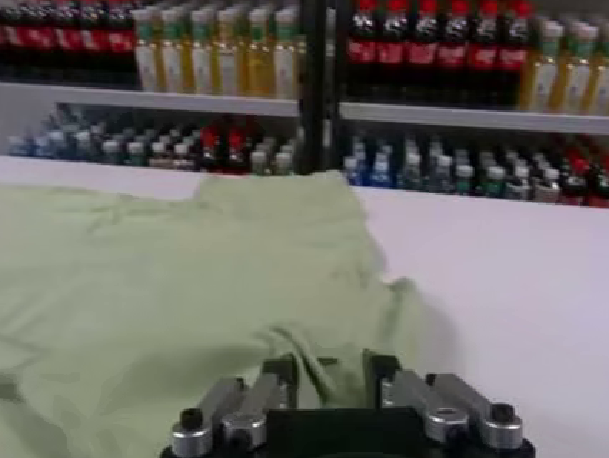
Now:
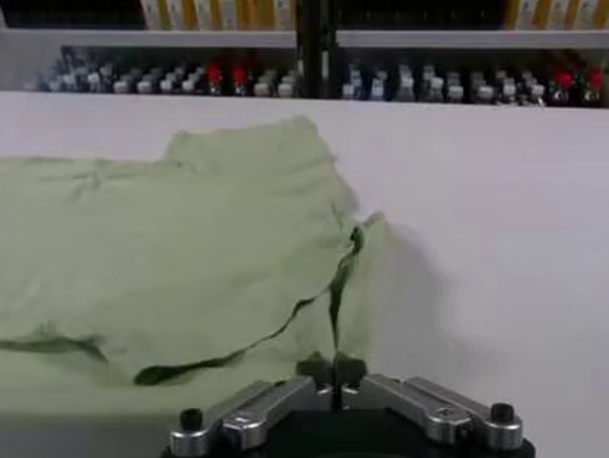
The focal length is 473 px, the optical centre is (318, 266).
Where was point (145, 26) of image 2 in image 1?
[141, 87]
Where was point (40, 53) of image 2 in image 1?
[31, 108]
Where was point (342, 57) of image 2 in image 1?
[345, 129]
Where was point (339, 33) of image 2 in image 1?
[343, 105]
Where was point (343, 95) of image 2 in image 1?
[345, 168]
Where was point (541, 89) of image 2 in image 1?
[555, 173]
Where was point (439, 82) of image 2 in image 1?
[447, 160]
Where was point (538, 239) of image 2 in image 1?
out of view
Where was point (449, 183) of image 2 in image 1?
[477, 310]
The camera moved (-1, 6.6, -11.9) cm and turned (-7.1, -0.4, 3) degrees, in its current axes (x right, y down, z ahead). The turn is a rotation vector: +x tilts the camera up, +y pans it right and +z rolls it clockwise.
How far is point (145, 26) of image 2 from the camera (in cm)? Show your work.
In image 1: (141, 87)
Lens distortion: small
Corrected for the turn = (141, 87) rotated by (7.1, 0.4, -3) degrees = (124, 27)
Disparity in x = 124 - 145 = -21 px
Pixels from centre = 124 - 318 = -194 px
Depth = (focal length * move right - pixels from centre * move ahead) / disparity = (473 * (-1) - (-194) * (-11.9)) / (-21) = (-473 - 2308.6) / (-21) = -2781.6 / (-21) = 132.5 cm
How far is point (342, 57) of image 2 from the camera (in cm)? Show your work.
In image 1: (345, 129)
Lens distortion: small
Corrected for the turn = (345, 129) rotated by (7.1, 0.4, -3) degrees = (341, 61)
Disparity in y = 61 - 57 = 4 px, too small to triangulate
Estimated depth ~ 133.1 cm
